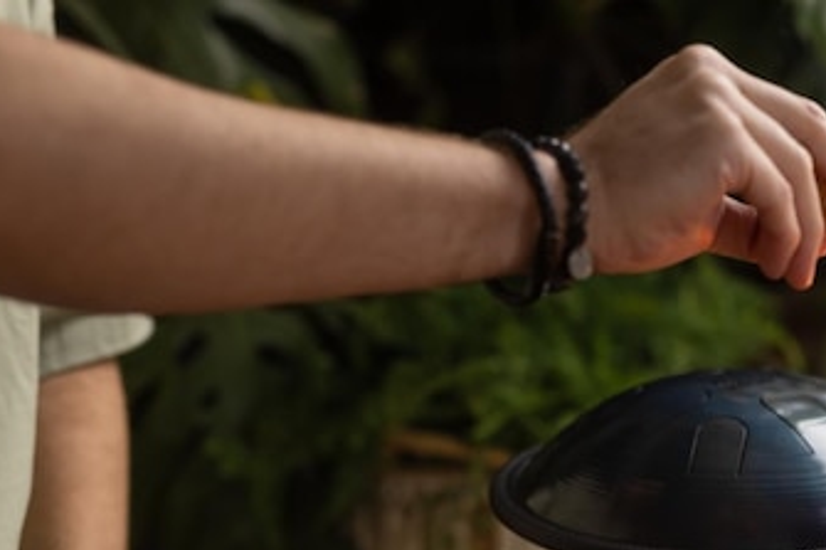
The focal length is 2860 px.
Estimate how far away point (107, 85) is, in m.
1.121
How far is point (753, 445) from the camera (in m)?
1.418
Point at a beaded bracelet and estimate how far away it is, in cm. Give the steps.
Position in the image: (546, 223)
Edges: (519, 134), (536, 299)
Apparent size = √((536 - 519)² + (299 - 134)²) = 166 px
Physical size ≈ 7.2 cm
Depth = focal length · physical size / apparent size = 2860 · 7.2 / 166 = 124.0 cm
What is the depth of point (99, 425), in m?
1.625
